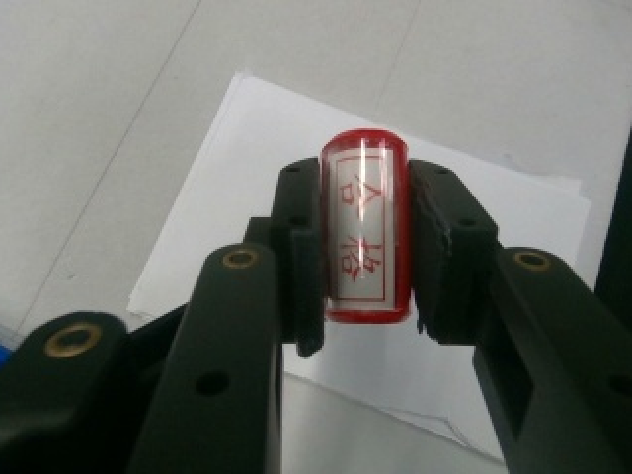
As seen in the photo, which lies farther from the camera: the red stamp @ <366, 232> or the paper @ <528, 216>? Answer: Probably the paper.
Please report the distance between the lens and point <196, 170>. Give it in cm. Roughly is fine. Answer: Its depth is about 17 centimetres.
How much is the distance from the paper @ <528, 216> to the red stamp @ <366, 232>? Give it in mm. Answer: Straight line: 103 millimetres.
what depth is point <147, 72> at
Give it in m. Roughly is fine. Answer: I'd estimate 0.18 metres.
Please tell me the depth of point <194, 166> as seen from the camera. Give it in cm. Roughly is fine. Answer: Point <194, 166> sits about 17 centimetres away.
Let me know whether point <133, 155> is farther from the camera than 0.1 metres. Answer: Yes.
